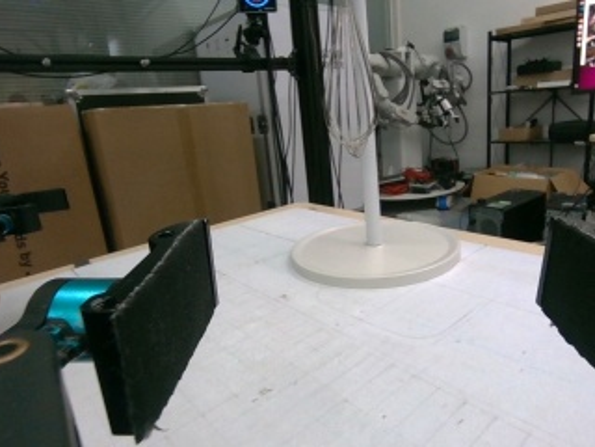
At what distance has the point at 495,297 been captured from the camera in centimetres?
36.2

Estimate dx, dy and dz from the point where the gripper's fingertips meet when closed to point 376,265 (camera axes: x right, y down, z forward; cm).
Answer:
(6.8, 4.0, 32.9)

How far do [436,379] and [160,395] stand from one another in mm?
238

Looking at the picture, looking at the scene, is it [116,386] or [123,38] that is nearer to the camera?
[116,386]

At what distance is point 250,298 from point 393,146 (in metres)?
3.11

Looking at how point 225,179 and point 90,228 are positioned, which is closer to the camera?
point 90,228

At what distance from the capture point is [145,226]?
201.2 cm

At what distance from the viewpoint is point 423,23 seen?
355.8cm

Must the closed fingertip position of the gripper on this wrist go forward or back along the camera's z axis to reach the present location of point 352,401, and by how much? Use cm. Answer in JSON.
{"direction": "forward", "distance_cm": 14.9}

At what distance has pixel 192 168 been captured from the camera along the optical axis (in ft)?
6.91

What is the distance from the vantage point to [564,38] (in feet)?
8.88

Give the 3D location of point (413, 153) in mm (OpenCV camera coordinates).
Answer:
(987, -590, 3341)

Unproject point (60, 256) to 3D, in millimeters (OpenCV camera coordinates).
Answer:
(-1052, 145, 1903)

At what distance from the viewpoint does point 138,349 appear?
70 mm

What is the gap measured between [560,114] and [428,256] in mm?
3205

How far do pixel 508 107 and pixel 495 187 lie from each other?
993mm

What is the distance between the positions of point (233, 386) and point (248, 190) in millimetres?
2075

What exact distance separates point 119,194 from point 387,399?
1.89m

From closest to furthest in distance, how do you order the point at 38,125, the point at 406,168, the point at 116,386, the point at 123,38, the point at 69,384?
the point at 116,386 < the point at 69,384 < the point at 38,125 < the point at 123,38 < the point at 406,168

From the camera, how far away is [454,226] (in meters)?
2.67

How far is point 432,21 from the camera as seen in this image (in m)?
3.48

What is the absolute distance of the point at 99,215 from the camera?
2078 millimetres

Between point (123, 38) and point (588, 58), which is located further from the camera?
point (123, 38)

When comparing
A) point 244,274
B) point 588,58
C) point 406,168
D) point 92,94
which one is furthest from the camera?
point 406,168

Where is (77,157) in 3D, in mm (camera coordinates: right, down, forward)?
(-963, -291, 1867)

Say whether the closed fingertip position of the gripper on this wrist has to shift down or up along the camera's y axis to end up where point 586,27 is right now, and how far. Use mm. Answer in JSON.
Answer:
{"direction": "up", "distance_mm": 768}

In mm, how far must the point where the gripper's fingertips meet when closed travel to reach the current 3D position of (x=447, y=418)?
180
